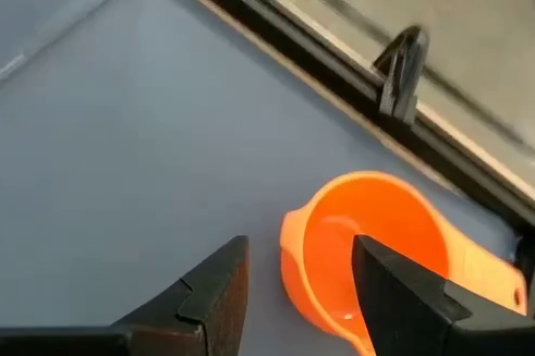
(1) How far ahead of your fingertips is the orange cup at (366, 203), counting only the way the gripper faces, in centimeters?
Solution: About 11.1cm along the axis.
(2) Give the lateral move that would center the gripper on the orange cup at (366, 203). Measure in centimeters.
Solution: About 4.5cm to the right.
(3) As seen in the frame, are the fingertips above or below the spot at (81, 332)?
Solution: The fingertips appear above the spot at (81, 332) in the frame.
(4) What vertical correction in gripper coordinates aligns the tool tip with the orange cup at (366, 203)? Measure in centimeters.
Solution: Move 2.6cm down.
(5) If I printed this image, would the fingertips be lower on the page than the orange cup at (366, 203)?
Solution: Yes.
